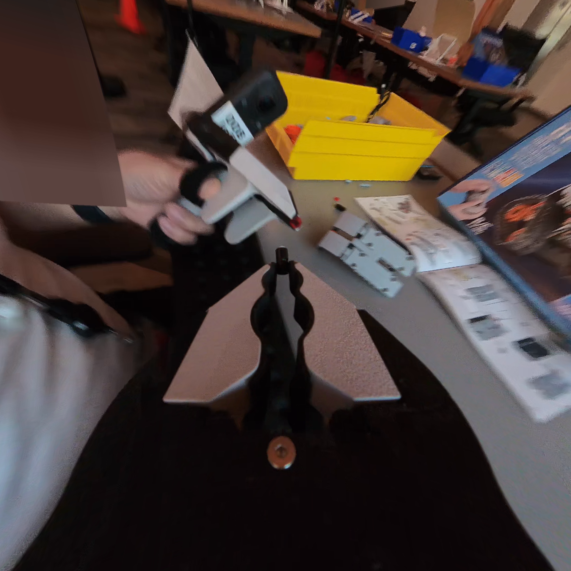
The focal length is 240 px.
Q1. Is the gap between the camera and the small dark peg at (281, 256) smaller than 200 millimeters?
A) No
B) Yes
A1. B

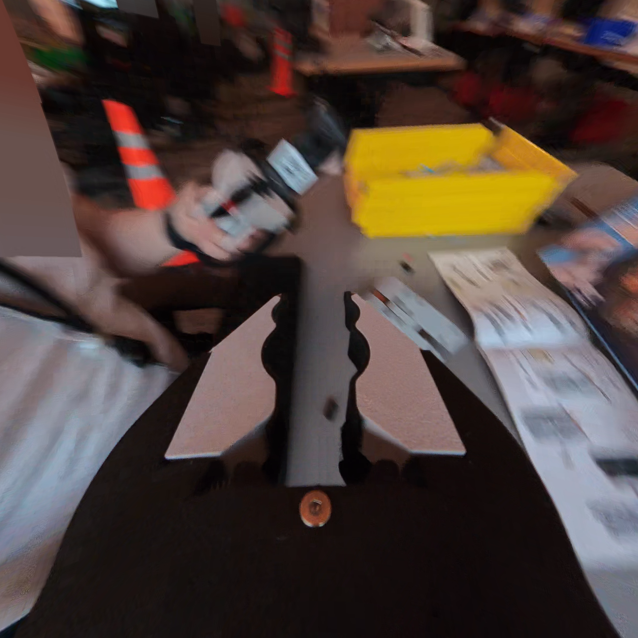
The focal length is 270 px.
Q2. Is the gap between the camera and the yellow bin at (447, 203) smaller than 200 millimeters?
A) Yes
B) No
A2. B

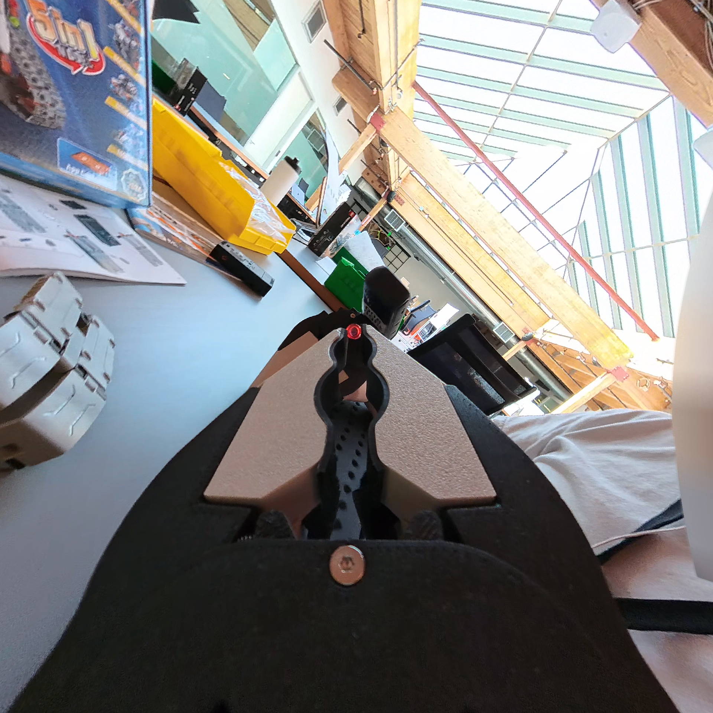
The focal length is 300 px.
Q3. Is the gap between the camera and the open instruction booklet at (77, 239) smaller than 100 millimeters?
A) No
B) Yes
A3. A

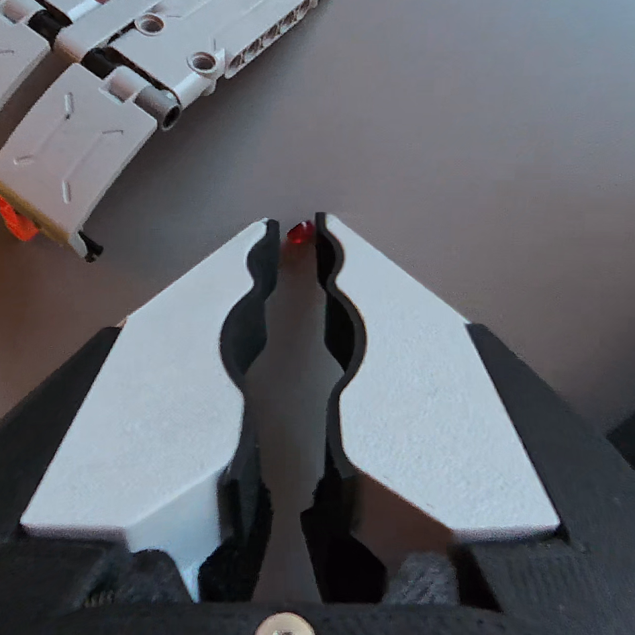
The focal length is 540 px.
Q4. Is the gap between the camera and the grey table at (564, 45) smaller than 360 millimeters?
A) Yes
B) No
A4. A

